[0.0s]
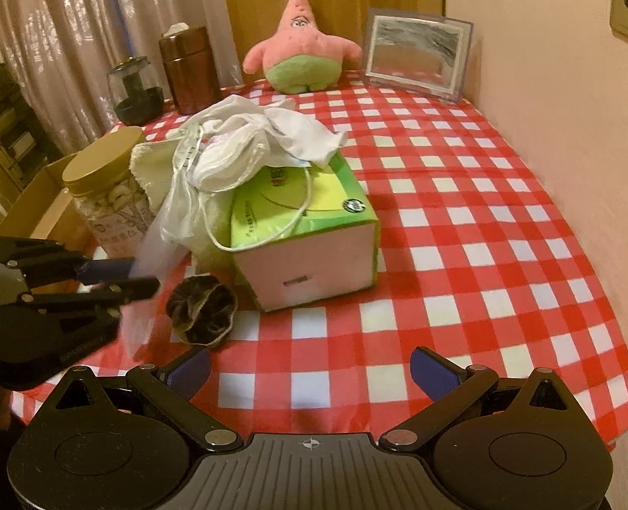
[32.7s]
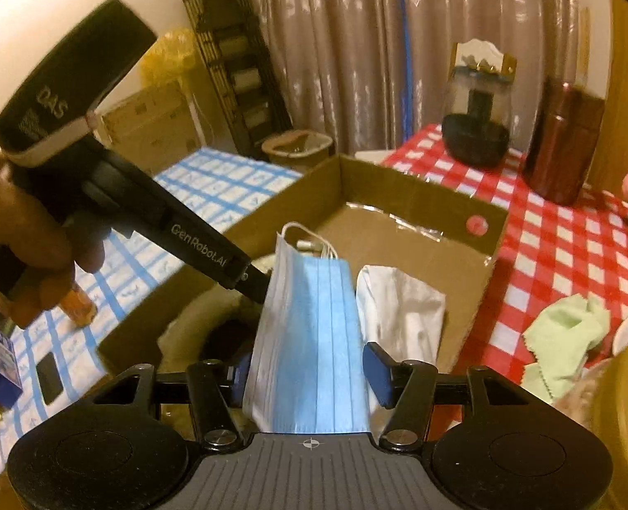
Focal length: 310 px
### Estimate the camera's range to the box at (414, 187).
332 millimeters.

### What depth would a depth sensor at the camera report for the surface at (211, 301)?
225 millimeters.

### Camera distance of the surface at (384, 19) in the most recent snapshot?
1147 millimeters.

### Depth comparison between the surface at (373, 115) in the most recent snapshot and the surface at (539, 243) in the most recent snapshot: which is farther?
The surface at (373, 115) in the most recent snapshot.

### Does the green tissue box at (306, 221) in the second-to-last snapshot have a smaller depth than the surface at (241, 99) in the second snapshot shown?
Yes.

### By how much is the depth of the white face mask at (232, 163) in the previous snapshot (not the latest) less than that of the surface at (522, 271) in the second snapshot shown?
115 millimeters.

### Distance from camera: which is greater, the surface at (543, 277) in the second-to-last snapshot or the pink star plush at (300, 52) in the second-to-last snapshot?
The pink star plush at (300, 52) in the second-to-last snapshot.

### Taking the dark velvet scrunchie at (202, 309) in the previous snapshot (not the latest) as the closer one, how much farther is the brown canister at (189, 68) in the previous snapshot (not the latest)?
303 millimeters.

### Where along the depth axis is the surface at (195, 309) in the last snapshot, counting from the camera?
220 millimeters.

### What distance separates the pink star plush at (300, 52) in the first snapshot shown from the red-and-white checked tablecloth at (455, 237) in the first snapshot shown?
469 millimeters.

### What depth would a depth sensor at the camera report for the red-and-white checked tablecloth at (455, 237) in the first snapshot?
289 millimeters.

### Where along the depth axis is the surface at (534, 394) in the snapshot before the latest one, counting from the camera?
68 millimeters.

